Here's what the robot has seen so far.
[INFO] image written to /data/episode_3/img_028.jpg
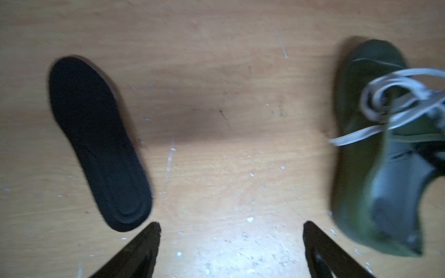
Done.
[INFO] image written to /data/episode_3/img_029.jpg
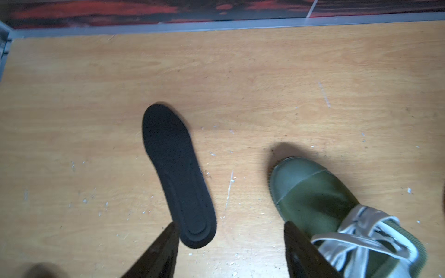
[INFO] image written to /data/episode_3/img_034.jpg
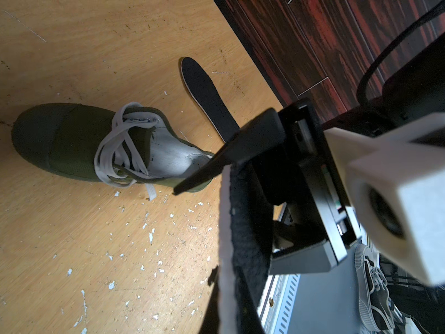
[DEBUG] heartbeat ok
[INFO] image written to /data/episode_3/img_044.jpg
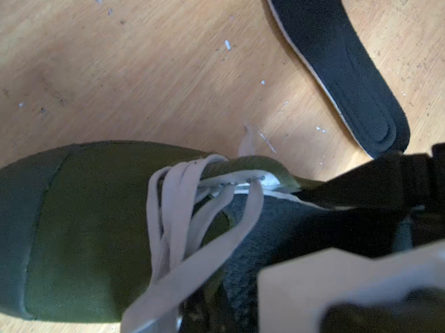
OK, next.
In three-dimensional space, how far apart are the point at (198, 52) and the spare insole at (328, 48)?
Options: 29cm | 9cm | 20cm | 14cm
14cm
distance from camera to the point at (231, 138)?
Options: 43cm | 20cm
20cm
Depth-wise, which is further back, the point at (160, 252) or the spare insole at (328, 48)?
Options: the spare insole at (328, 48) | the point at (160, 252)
the spare insole at (328, 48)
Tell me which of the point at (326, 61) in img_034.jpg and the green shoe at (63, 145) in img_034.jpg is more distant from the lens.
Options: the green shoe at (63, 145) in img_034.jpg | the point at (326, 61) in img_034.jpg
the point at (326, 61) in img_034.jpg
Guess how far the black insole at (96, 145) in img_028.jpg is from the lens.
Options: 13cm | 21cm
21cm
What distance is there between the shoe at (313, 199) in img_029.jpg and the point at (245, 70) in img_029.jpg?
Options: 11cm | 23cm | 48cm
23cm
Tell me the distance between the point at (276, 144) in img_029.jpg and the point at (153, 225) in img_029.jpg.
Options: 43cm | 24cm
24cm
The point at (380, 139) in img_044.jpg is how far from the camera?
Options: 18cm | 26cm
26cm
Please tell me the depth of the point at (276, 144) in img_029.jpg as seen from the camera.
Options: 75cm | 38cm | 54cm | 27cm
27cm
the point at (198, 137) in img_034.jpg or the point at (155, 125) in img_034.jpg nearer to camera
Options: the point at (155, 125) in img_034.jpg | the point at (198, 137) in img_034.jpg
the point at (155, 125) in img_034.jpg
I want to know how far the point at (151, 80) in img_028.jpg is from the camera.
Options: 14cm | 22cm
22cm
